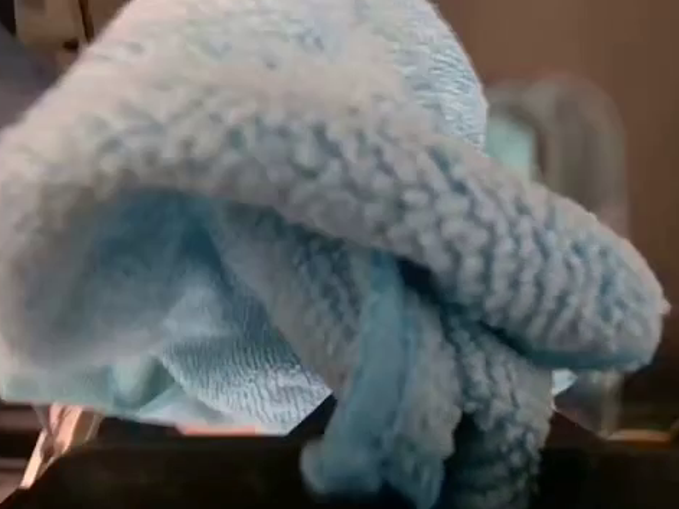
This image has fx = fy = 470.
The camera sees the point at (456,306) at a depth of 6.6 centimetres.
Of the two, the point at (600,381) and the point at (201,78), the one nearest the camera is the point at (201,78).
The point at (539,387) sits 6.6 centimetres from the camera.
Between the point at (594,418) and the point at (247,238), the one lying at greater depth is the point at (594,418).
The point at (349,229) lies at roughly 6.6 centimetres from the camera.
